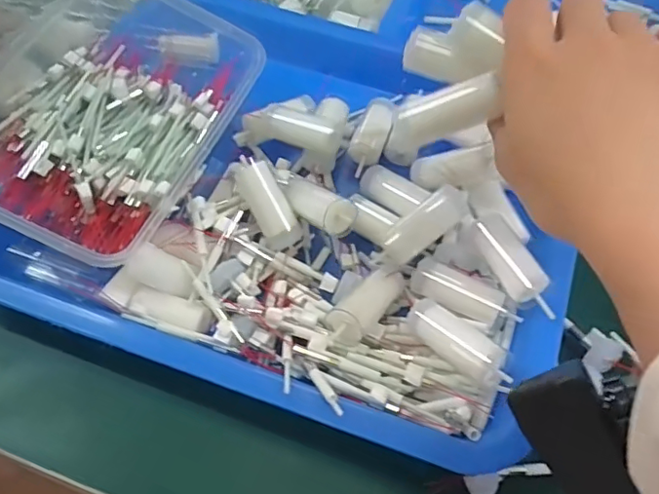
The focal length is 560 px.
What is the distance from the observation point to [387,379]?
27.0 centimetres

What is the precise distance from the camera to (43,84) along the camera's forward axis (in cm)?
31.8

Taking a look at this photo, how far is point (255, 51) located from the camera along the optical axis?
0.34 metres

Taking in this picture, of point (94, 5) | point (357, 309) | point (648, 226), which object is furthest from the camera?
point (94, 5)

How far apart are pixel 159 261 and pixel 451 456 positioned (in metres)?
0.18

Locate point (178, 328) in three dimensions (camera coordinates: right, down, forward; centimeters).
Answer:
(-7.8, 4.2, 28.9)

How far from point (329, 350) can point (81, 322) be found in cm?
12.6

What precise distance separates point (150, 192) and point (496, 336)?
0.20 meters

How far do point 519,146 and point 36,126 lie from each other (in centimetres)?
25.2

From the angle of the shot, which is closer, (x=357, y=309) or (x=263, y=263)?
(x=357, y=309)

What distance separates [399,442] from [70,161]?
222mm

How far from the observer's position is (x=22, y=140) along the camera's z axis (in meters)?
0.30

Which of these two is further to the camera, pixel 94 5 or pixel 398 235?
pixel 94 5

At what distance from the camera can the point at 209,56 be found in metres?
0.39

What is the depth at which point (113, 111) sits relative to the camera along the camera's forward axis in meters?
0.33

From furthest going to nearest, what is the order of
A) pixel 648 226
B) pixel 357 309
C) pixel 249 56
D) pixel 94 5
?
pixel 94 5 > pixel 249 56 > pixel 357 309 > pixel 648 226

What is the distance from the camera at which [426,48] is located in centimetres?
27.3

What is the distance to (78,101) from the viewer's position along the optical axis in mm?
316

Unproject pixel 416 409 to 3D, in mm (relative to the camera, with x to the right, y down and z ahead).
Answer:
(41, 77, 260)

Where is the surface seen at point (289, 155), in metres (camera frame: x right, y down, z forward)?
(-0.026, -0.059, 0.363)

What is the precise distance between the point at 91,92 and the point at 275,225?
0.13 metres

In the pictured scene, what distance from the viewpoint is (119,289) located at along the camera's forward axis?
30.4 cm
